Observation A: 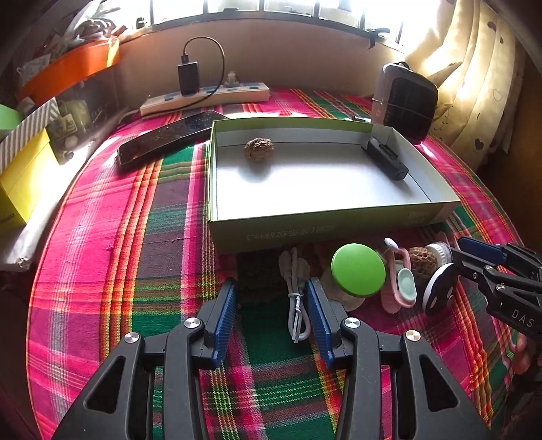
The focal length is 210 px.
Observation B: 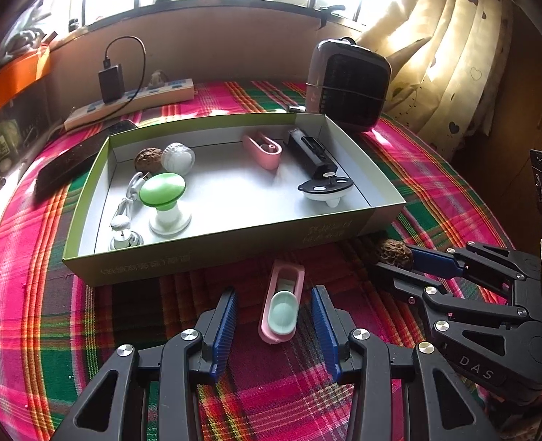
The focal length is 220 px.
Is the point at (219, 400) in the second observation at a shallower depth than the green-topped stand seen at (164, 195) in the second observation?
yep

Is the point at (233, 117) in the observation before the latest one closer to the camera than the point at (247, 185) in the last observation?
nope

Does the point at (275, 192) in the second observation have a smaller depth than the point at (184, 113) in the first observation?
yep

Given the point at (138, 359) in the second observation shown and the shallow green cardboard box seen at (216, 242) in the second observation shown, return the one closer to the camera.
the point at (138, 359) in the second observation shown

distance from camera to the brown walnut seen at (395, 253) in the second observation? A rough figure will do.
13 centimetres

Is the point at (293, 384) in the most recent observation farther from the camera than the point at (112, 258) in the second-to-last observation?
nope

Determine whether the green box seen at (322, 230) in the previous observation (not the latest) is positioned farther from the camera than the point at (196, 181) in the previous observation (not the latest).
nope

